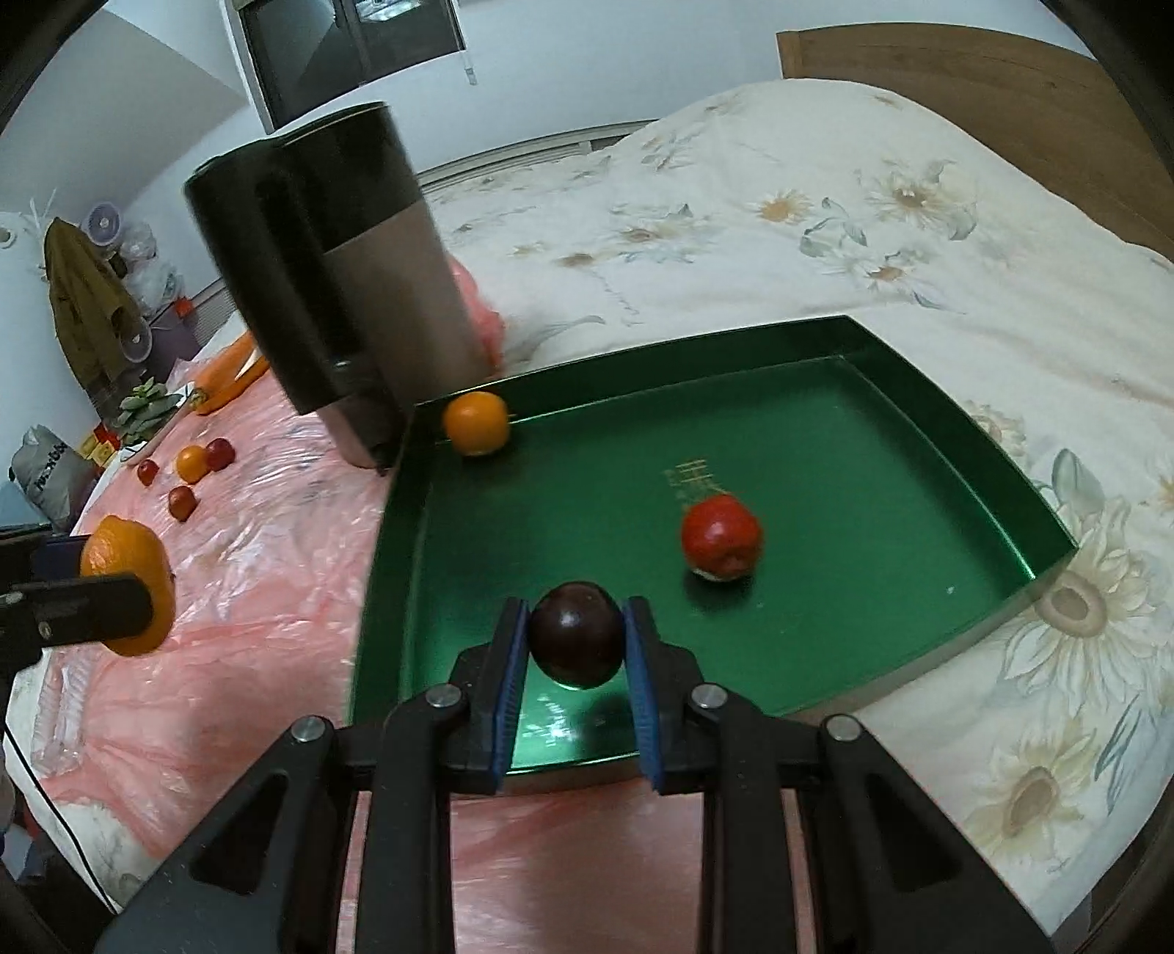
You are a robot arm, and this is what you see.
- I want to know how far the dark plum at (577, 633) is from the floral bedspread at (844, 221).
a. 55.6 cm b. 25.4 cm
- a.
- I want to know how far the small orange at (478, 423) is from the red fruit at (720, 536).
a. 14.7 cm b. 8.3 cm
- a.
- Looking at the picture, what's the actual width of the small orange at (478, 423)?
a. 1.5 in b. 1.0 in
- a.
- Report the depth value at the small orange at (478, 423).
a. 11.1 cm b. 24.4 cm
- b.
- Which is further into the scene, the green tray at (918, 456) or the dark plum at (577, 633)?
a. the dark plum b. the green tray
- b.
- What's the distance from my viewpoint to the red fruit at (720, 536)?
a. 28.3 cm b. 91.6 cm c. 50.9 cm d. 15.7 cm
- d.
